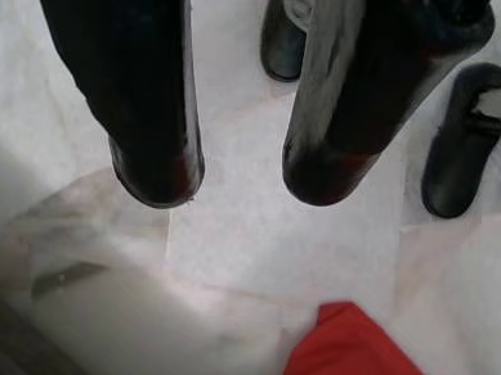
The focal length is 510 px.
The segment joining the surface at (x=150, y=298) and the surface at (x=46, y=140) has a length of 9.3 inches.
The z-distance from the camera to the surface at (x=150, y=298) is 25.4 inches.
The camera's distance to the surface at (x=245, y=314) comes out to 25.5 inches.
In this photo, of the surface at (x=46, y=140) and the surface at (x=143, y=69), the more distant one is the surface at (x=46, y=140).
Judging by eye, the surface at (x=434, y=240) is 25.7 inches from the camera.
In camera coordinates, the surface at (x=52, y=129) has a depth of 24.8 inches.
The distance separating the surface at (x=14, y=5) and the surface at (x=434, y=240) is roughly 23.4 inches.
